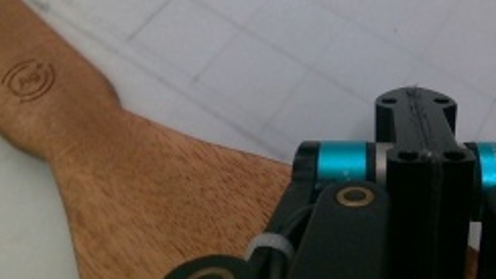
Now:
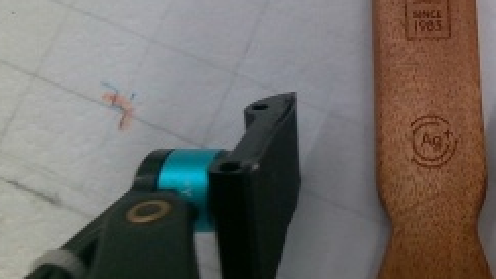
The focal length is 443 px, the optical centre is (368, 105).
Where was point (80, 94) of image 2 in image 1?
out of view
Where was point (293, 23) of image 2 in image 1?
out of view
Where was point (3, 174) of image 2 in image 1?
out of view
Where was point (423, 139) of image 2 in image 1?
moved
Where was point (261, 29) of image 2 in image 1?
out of view
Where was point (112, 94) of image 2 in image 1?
out of view
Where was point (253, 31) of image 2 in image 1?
out of view
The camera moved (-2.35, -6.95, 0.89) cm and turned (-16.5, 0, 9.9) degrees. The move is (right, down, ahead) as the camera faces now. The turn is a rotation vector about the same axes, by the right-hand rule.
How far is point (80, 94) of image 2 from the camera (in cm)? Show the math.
In image 1: out of view, so can't triangulate
Depth by eye ≈ 11.0 cm
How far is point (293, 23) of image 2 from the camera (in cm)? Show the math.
In image 1: out of view, so can't triangulate
Depth by eye ≈ 11.4 cm
